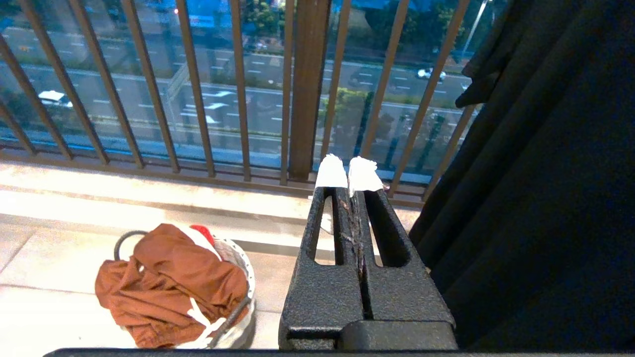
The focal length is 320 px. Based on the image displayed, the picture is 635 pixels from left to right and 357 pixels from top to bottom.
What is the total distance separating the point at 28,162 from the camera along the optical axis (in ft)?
3.84

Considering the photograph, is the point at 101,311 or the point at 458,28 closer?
the point at 458,28

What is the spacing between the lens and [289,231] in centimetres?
120.0

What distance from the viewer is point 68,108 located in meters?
1.03

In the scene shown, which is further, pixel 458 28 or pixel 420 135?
pixel 420 135

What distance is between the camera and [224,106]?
988 millimetres

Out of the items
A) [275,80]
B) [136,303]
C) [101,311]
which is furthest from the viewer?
[101,311]

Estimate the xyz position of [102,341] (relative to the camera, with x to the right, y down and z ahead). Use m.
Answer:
(-0.728, 0.533, 1.053)

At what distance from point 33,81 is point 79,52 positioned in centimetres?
22.9

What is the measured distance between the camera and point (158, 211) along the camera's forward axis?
1.20 metres

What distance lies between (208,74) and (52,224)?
1.02 metres

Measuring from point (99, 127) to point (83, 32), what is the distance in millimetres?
366

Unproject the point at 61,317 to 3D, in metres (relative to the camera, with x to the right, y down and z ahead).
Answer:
(-0.915, 0.477, 1.112)

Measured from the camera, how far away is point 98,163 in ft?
3.83

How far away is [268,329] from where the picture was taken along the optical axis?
113.7cm

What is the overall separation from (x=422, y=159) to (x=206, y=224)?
0.83 metres

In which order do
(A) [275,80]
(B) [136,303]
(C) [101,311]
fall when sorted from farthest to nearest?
(C) [101,311] → (A) [275,80] → (B) [136,303]

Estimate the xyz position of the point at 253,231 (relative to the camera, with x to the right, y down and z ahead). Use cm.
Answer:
(-25.6, 19.2, 122.6)

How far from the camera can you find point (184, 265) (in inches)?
30.20

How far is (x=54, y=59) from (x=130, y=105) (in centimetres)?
21.5

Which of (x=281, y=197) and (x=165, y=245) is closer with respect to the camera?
(x=165, y=245)

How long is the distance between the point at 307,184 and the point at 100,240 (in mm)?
905

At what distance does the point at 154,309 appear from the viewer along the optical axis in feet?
2.42
